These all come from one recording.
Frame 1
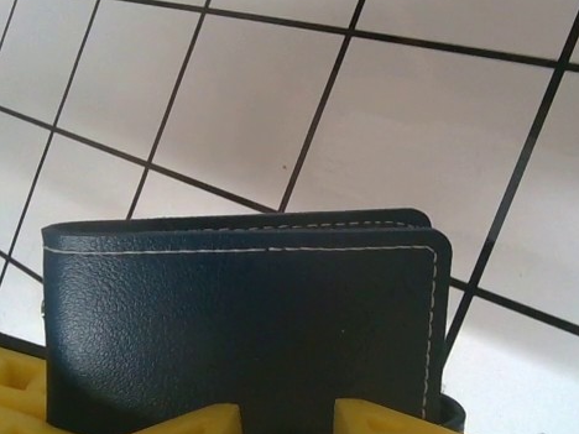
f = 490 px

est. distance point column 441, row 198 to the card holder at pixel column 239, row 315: 6.1 in
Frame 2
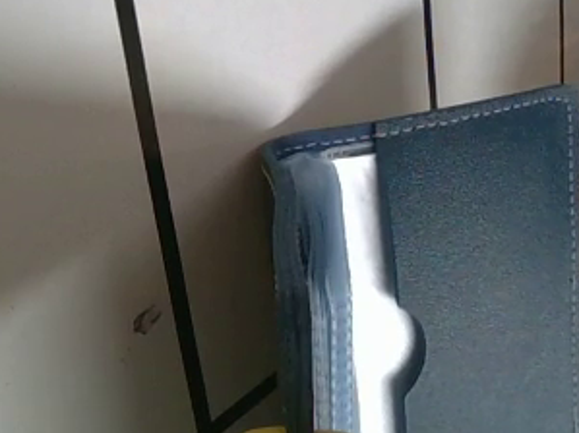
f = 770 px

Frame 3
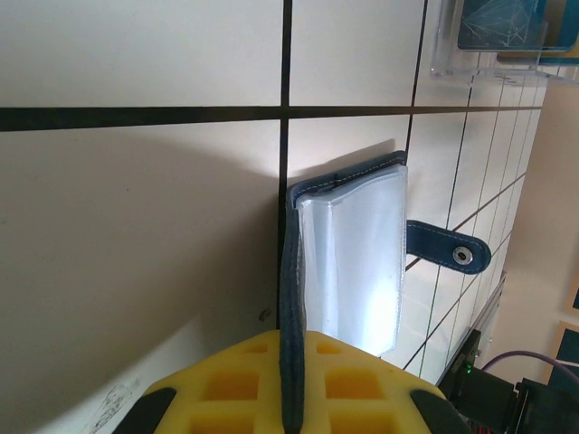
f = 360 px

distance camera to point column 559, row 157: 22.9 in
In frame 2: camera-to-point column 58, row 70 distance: 4.5 in
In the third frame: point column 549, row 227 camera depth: 24.3 in
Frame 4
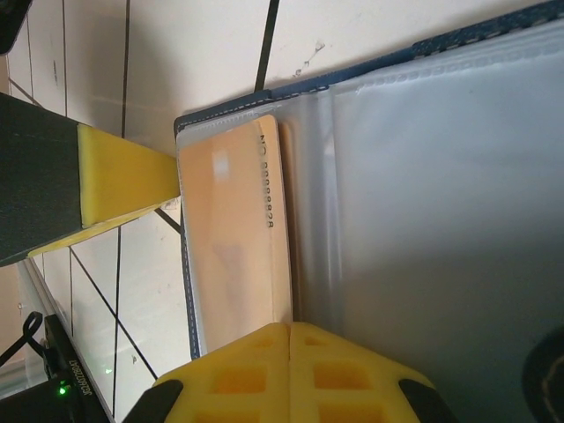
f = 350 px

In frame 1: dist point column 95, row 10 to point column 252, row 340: 13.3 in
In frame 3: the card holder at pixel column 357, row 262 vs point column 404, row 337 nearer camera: the card holder at pixel column 357, row 262
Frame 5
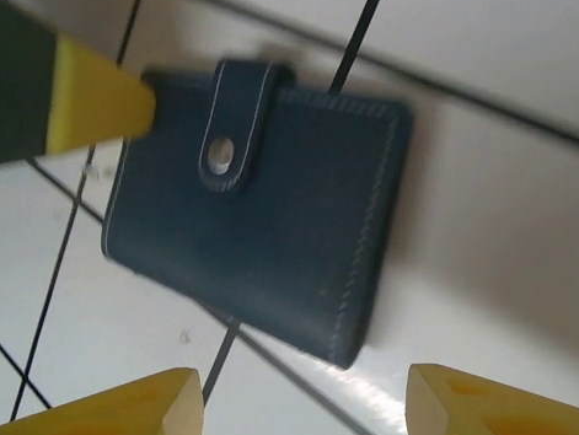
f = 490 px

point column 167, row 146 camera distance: 6.6 in
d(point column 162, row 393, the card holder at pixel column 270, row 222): 2.9 in
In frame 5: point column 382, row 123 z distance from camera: 5.1 in
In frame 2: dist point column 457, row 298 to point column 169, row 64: 3.3 in
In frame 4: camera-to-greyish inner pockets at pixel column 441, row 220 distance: 2.9 in
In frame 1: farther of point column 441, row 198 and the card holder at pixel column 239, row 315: point column 441, row 198
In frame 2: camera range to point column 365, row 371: 6.6 in
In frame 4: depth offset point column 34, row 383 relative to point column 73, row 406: 9.0 in
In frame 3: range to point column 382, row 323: 6.7 in
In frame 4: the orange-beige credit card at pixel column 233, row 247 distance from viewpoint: 4.4 in
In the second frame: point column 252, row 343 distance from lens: 6.3 in
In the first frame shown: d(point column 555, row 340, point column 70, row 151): 12.1 in
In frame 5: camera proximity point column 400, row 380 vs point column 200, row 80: point column 400, row 380
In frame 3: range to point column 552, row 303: 25.5 in
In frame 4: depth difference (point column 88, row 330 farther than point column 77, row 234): 6.4 in
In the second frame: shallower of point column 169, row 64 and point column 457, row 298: point column 169, row 64
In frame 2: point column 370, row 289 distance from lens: 6.5 in
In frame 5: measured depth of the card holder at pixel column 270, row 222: 5.8 in
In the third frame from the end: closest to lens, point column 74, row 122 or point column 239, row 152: point column 74, row 122
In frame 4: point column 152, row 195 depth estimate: 5.2 in
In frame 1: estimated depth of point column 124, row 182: 12.1 in
